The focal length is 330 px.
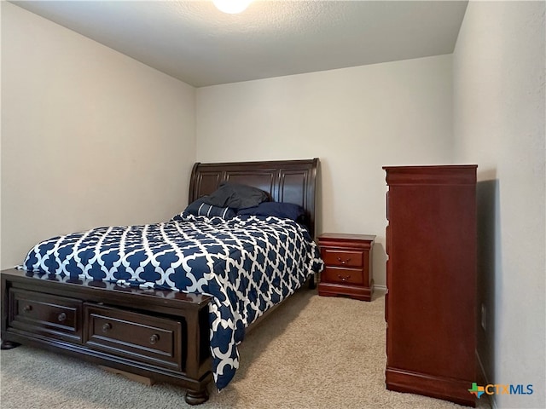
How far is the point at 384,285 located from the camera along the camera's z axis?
11.6 feet

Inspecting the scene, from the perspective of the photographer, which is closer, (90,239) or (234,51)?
(90,239)

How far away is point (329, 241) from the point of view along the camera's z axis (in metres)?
3.29

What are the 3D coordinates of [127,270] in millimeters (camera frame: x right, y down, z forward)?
(-822, 373, 1842)

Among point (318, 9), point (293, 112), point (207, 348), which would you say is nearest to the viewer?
point (207, 348)

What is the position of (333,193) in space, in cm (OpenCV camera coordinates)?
(69, -12, 374)

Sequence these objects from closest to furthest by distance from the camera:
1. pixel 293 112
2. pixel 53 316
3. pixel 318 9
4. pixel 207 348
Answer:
pixel 207 348
pixel 53 316
pixel 318 9
pixel 293 112

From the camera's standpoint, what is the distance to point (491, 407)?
1.57 meters

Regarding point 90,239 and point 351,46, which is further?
point 351,46

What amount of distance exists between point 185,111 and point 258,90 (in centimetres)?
99

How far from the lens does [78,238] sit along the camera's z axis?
2322 mm

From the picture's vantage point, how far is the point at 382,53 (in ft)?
10.7

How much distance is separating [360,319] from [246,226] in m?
1.25

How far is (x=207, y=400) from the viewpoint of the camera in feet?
5.39

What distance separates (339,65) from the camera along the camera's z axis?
3.57 metres

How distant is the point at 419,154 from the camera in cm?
341

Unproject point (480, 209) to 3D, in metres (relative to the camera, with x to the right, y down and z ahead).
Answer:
(1.26, 0.03, 1.97)

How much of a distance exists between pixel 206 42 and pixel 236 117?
1266 mm

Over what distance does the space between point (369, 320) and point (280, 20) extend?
2538mm

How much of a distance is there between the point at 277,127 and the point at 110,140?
1852mm

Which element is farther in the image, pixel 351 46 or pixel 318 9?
pixel 351 46

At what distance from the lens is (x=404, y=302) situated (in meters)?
1.70

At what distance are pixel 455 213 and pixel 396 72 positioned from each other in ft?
7.82
